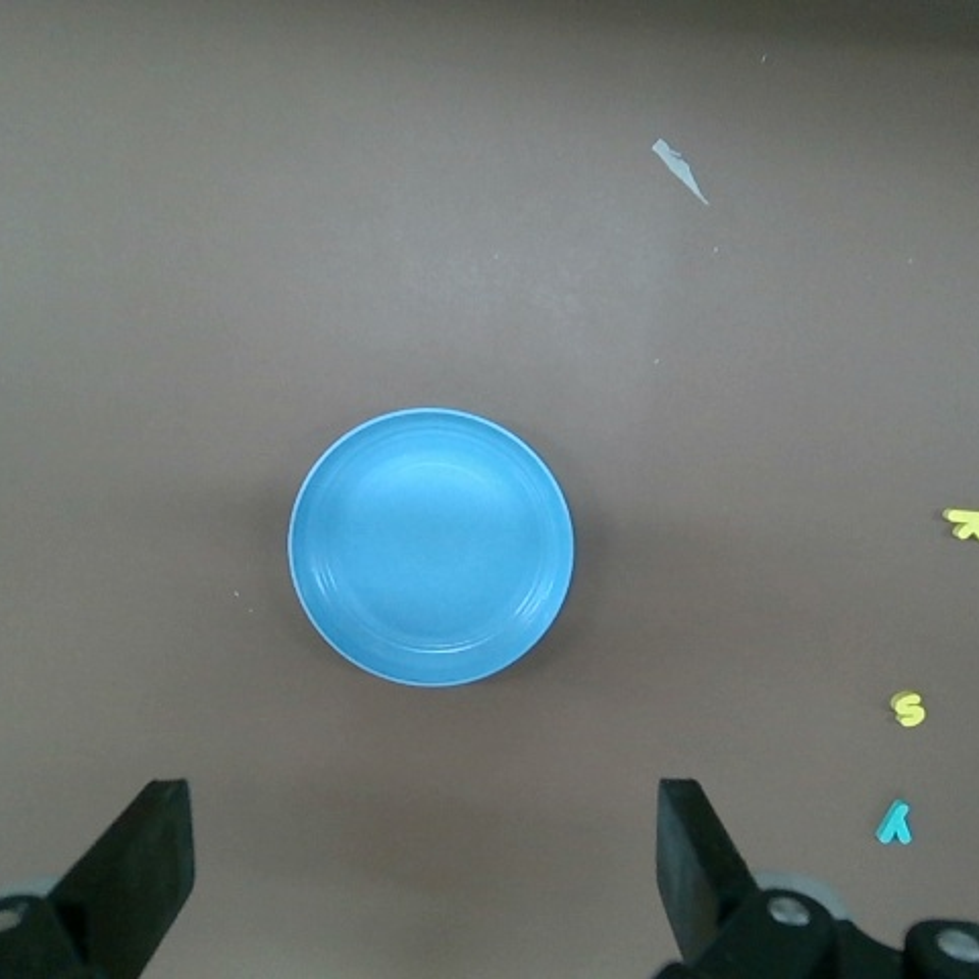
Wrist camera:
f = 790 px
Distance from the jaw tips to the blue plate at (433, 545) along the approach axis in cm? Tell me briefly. Looks like 40.4 centimetres.
